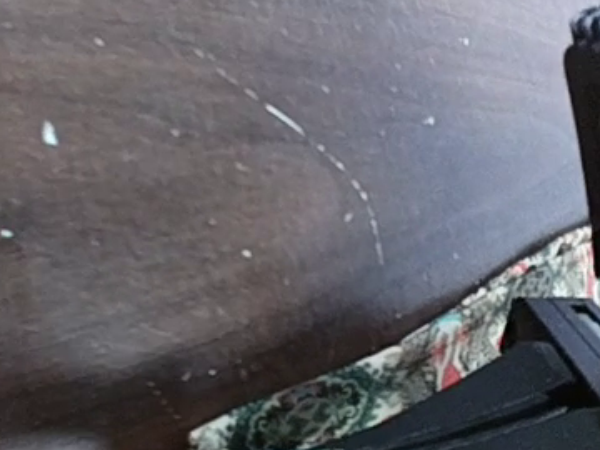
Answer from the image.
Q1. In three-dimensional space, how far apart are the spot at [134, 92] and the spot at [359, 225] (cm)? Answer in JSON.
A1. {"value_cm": 7.1}

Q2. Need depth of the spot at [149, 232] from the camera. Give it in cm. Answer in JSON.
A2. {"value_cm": 11.4}

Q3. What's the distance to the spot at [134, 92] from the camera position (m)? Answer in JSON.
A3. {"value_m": 0.115}

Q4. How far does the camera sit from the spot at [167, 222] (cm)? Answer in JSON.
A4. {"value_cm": 11.7}

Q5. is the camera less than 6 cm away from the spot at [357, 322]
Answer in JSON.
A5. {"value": false}

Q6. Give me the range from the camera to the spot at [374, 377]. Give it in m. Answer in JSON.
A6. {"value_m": 0.144}

